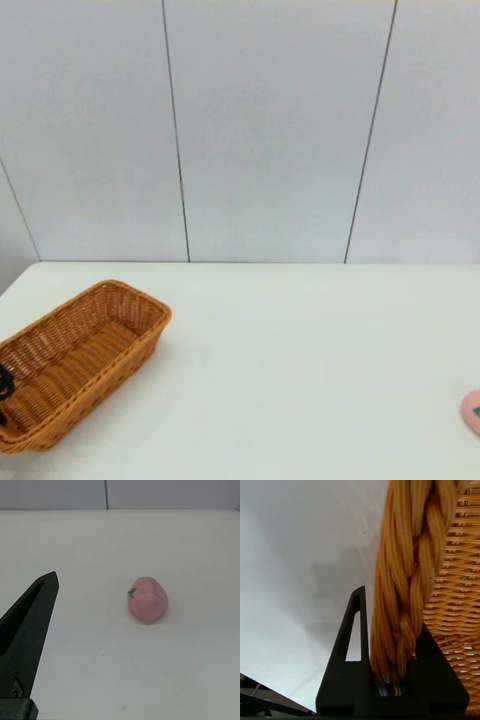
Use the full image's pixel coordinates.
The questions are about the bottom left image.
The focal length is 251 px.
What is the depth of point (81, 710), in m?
0.35
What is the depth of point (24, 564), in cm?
60.1
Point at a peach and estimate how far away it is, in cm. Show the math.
Position in the image: (148, 598)
Endpoints: (134, 582), (159, 619)
Apparent span = √((159 − 134)² + (619 − 582)²) = 45 px
Physical span ≈ 8.3 cm
Depth = focal length × physical span / apparent span = 251 × 8.3 / 45 = 46.3 cm
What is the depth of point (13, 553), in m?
0.64
